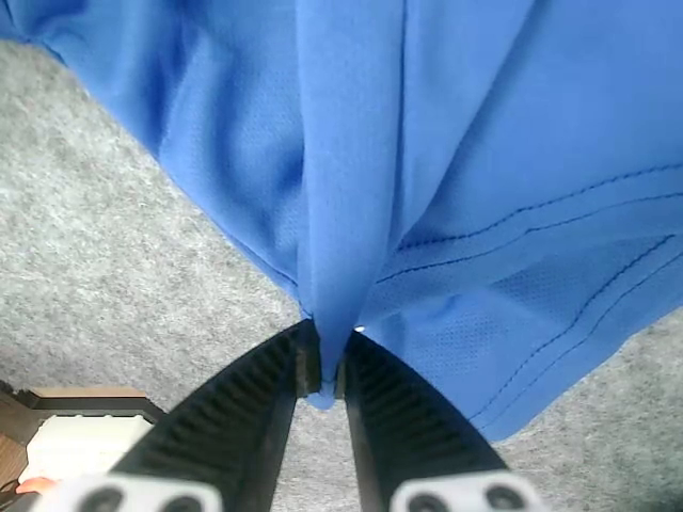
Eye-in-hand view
whether the spot at column 634, row 249 is farther from the viewer than the spot at column 188, row 310 No.
closest to cam between the spot at column 534, row 176 and the spot at column 559, row 399? The closer one is the spot at column 534, row 176.
How far away from the viewer does the spot at column 83, row 234 sit (cm)? Depth: 16.3 centimeters.
which is nearer, the spot at column 108, row 80 or the spot at column 330, row 68 I'd say the spot at column 330, row 68.
Quick check: how far is the spot at column 108, row 80 from the spot at column 188, row 310 (cm)? It comes to 8.3 centimeters.
